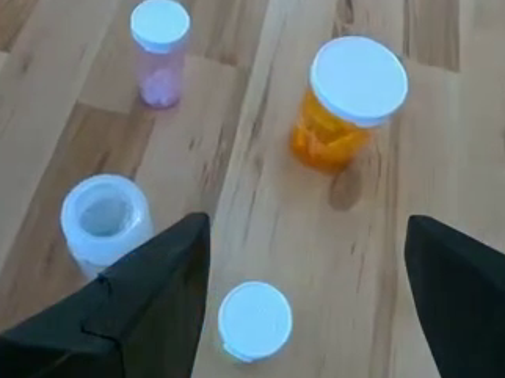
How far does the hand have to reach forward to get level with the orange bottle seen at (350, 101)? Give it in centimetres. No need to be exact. About 12 centimetres
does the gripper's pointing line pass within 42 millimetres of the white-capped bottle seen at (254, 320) No
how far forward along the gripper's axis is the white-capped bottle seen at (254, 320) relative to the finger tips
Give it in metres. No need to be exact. About 0.05 metres
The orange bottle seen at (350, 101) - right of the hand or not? Yes
